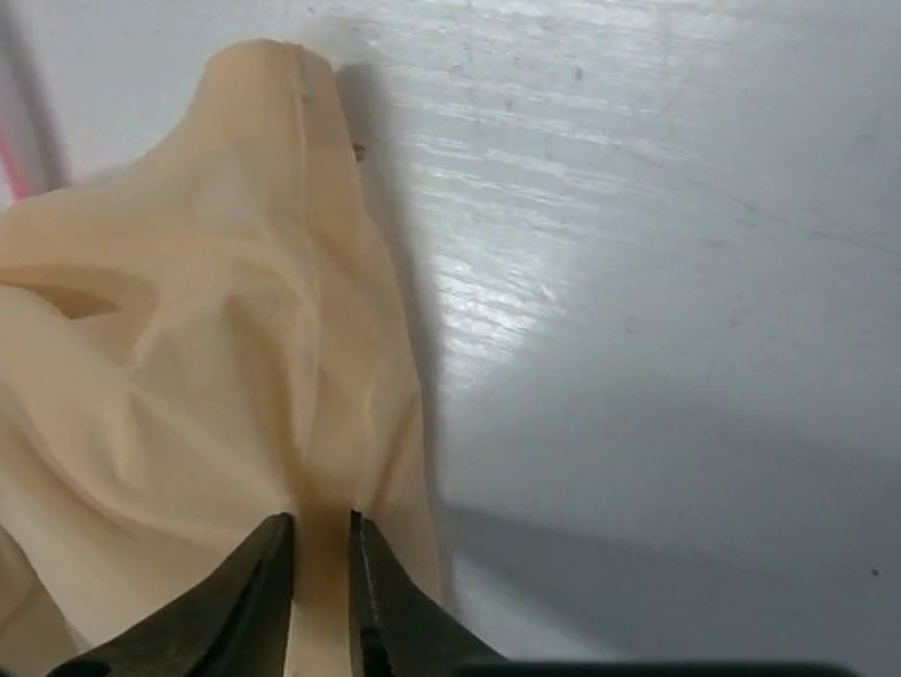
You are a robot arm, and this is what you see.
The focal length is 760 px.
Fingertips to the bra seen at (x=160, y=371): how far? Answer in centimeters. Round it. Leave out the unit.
5
